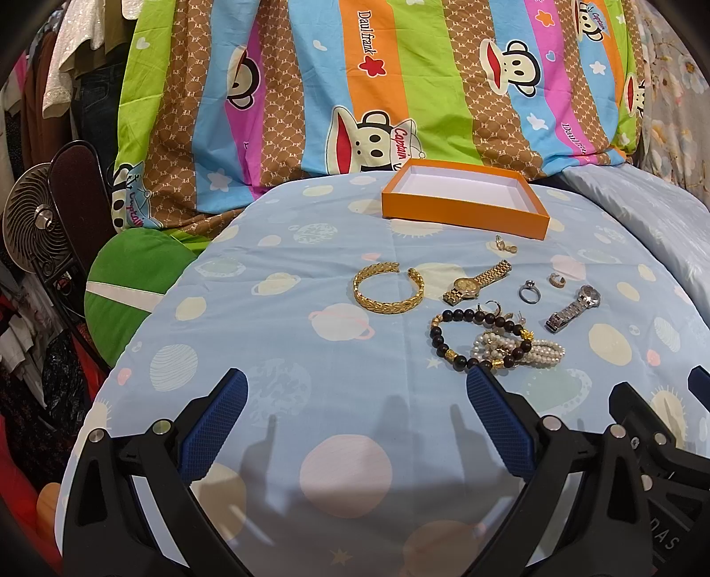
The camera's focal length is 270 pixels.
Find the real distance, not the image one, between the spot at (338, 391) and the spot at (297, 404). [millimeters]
26 mm
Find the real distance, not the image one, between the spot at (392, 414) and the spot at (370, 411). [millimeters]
12 mm
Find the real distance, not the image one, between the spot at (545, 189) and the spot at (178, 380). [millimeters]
621 mm
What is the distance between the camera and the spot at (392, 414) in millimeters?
140 mm
